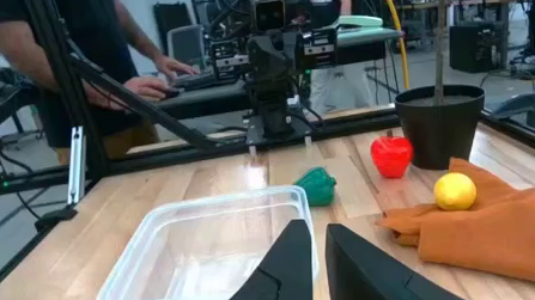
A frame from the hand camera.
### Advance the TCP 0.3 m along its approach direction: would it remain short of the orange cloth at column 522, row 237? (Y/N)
N

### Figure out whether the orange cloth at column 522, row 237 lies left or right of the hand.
It's right for the orange cloth at column 522, row 237.

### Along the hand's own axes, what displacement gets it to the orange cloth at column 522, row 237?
Move the gripper 0.201 m to the right, 0.111 m down and 0.195 m forward.

